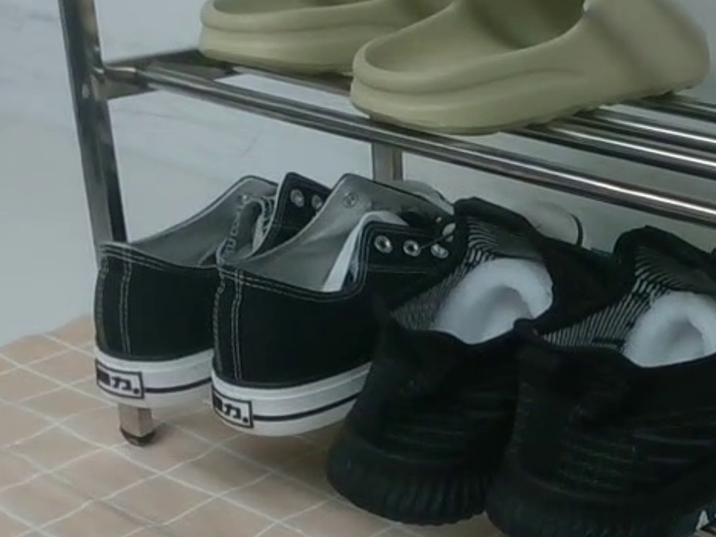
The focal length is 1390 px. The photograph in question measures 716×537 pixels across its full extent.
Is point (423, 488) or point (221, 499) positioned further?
point (221, 499)

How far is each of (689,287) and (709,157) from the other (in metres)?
0.055

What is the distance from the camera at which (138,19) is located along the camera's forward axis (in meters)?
1.230

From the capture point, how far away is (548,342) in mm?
532

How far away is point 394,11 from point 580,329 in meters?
0.224

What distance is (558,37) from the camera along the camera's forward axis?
0.630 metres

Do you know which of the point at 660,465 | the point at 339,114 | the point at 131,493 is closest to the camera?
the point at 660,465

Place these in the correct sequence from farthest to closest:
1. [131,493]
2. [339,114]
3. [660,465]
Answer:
1. [131,493]
2. [339,114]
3. [660,465]

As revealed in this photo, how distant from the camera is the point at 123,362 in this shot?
0.657m

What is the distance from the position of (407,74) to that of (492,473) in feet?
0.580

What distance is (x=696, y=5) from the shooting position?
33.94 inches

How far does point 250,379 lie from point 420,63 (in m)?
0.162

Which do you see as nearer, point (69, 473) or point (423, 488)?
point (423, 488)

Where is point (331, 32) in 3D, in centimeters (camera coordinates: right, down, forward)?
(-1.2, -11.4, 69.1)

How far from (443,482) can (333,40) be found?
0.787 feet

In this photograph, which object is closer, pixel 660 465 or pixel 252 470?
pixel 660 465

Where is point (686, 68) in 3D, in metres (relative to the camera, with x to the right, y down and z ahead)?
(0.161, -0.099, 0.676)

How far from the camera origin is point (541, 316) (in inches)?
22.00

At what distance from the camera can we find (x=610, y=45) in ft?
2.114

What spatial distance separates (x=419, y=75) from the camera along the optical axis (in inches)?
23.84

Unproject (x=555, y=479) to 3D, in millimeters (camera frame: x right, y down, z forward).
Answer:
(74, 80, 521)

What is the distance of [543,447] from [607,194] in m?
0.106

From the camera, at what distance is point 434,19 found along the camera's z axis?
0.655 meters
